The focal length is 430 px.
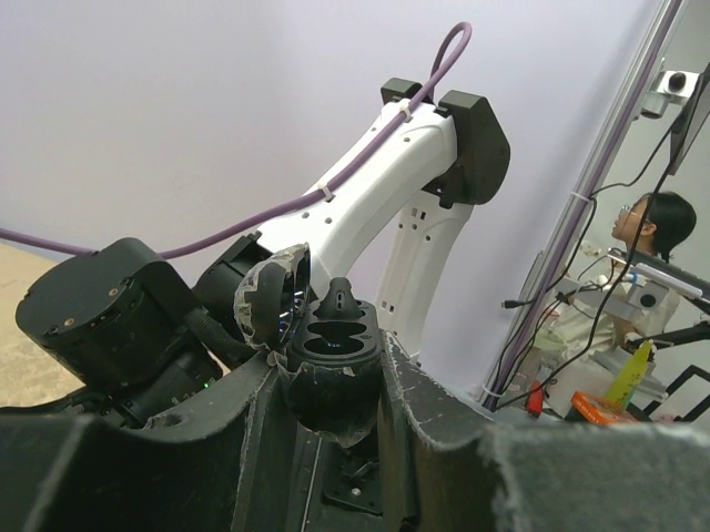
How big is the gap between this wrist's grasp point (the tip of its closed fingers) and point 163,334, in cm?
13.1

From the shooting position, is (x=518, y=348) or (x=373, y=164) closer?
(x=373, y=164)

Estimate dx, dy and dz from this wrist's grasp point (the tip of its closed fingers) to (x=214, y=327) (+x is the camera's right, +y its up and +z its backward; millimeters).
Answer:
(-78, -9, -103)

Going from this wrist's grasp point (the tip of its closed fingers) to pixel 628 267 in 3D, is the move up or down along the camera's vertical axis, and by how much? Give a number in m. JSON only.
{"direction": "up", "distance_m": 0.027}

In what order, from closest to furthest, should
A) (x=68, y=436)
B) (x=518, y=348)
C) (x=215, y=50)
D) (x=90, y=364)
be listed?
(x=68, y=436) → (x=90, y=364) → (x=215, y=50) → (x=518, y=348)

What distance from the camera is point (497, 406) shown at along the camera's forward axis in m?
0.81

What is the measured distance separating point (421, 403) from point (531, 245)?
2.447 ft

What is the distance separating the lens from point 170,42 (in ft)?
2.35

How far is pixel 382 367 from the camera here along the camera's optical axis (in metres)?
0.11

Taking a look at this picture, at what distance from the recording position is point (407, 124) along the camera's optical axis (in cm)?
34.6

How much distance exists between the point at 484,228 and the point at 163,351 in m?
0.63

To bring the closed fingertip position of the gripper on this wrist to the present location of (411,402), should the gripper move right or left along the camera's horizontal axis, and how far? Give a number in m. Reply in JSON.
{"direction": "right", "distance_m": 0.018}

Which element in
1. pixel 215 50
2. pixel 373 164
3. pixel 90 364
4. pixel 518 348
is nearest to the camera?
pixel 90 364

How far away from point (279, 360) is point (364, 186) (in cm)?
23.0

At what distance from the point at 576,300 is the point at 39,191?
1021 millimetres

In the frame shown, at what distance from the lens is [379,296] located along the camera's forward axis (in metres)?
0.47

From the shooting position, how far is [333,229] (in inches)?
12.01

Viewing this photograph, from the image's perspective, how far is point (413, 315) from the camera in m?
0.46

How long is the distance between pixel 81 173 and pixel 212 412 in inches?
34.12

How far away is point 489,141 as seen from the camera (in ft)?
1.25

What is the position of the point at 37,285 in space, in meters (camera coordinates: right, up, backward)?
(-0.161, -0.008, -0.211)

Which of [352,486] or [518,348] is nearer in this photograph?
[352,486]

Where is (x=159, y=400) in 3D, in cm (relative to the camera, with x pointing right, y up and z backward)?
(-11.0, -7.1, -23.3)

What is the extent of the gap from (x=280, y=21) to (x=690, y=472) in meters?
0.81

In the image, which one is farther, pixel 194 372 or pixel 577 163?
pixel 577 163

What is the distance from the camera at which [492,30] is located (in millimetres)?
686

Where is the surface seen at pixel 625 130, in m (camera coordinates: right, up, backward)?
(0.422, 0.224, -0.687)
